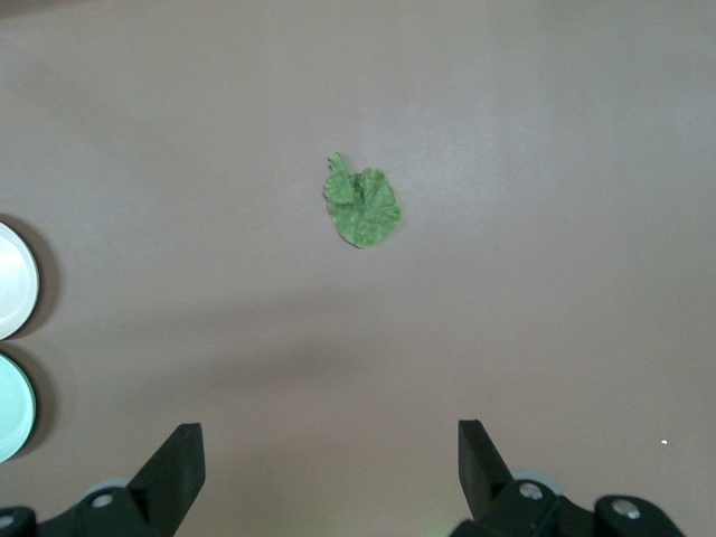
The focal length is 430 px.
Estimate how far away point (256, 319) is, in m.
0.671
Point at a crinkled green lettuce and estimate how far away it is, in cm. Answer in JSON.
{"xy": [363, 206], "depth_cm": 65.1}
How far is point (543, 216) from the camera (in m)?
0.657
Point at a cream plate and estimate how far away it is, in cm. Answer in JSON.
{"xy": [13, 281], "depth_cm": 64.4}
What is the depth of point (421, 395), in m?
0.686
